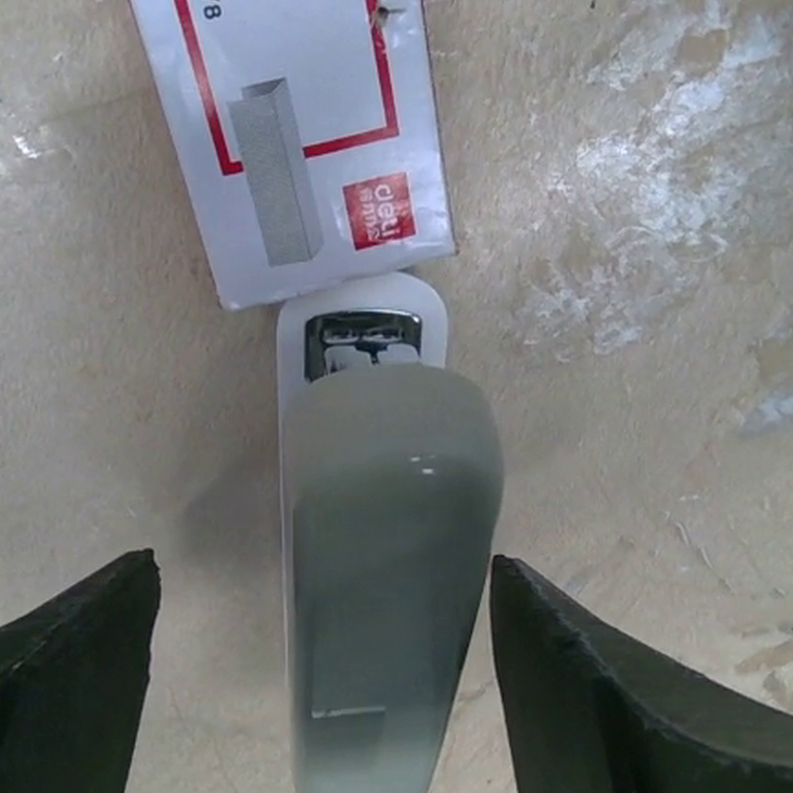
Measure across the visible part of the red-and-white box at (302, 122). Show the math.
Actual size ≈ 3.7 cm
Opposite edges: (180, 155), (431, 88)
Size in the image = √((431 - 180)² + (155 - 88)²) = 260 px
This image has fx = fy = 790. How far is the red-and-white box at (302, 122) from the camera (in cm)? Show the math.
Depth = focal length · actual size / size in the image = 790 · 3.7 / 260 = 11.2 cm
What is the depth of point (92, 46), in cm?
11.6
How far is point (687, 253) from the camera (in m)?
0.14
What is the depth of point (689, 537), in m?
0.18
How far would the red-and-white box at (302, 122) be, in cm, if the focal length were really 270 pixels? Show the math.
Depth = focal length · actual size / size in the image = 270 · 3.7 / 260 = 3.8 cm
